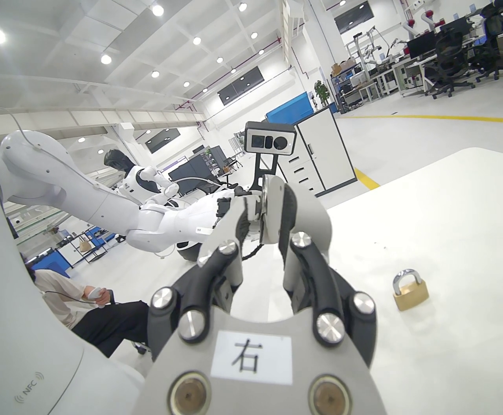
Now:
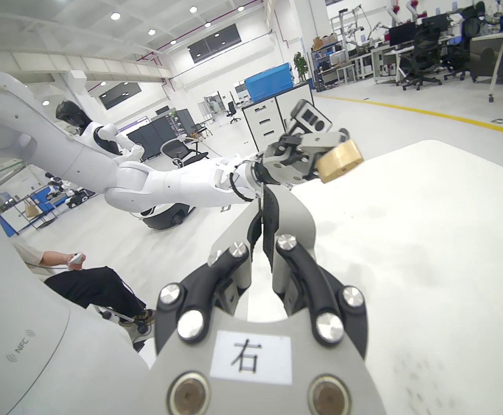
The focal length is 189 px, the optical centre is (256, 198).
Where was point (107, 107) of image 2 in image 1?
[152, 152]
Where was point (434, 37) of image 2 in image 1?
[457, 42]
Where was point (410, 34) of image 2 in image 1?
[430, 43]
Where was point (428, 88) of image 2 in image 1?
[461, 93]
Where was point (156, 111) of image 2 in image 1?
[193, 151]
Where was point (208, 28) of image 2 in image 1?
[234, 73]
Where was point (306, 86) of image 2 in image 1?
[327, 110]
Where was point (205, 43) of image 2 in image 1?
[232, 87]
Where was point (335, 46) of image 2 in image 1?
[355, 69]
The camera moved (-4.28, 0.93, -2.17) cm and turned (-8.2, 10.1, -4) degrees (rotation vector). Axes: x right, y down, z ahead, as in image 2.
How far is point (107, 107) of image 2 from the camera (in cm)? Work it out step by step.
In image 1: (152, 152)
Lens distortion: too large to triangulate
Estimated depth ≈ 545.9 cm
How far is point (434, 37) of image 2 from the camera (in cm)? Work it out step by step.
In image 1: (457, 42)
Lens distortion: too large to triangulate
Estimated depth ≈ 284.5 cm
